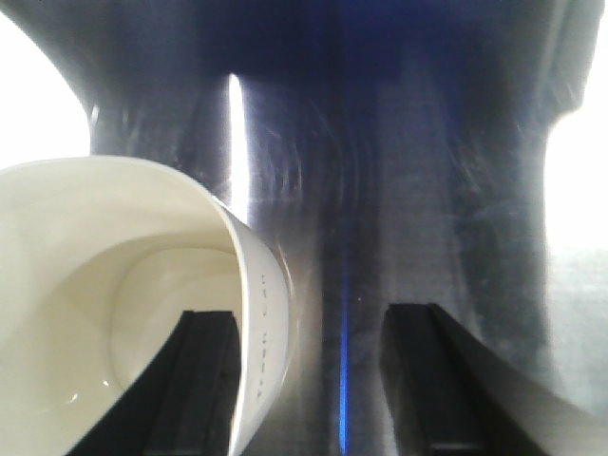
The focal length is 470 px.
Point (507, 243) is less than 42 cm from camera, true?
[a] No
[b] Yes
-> b
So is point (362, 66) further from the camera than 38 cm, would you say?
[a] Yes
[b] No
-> b
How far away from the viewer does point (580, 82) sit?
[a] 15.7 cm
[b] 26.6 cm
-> b
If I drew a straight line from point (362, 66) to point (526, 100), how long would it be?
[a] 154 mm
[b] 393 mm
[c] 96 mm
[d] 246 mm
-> c
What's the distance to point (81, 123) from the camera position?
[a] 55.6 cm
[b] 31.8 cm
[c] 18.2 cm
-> b
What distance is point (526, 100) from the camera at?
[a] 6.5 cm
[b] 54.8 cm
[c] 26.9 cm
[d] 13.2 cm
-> c
